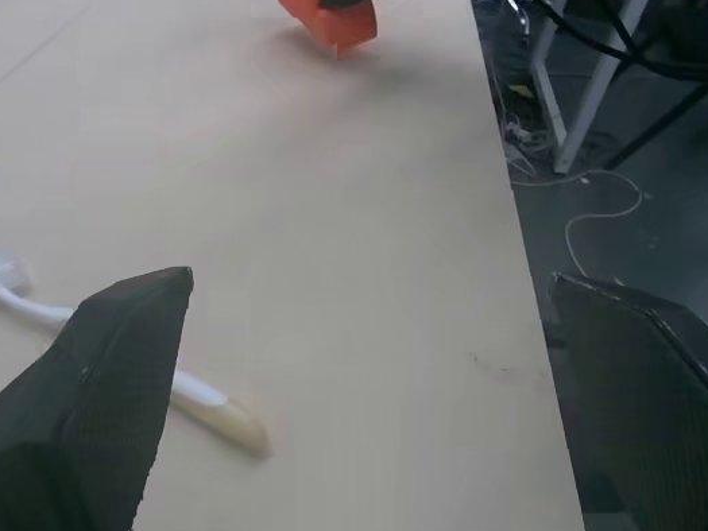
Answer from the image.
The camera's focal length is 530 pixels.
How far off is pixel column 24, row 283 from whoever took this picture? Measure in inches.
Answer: 10in.
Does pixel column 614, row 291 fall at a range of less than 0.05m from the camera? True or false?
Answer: False.
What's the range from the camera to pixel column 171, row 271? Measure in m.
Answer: 0.09m.
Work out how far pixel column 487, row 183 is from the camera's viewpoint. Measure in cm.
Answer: 35cm.
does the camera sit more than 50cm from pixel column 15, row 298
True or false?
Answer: False.
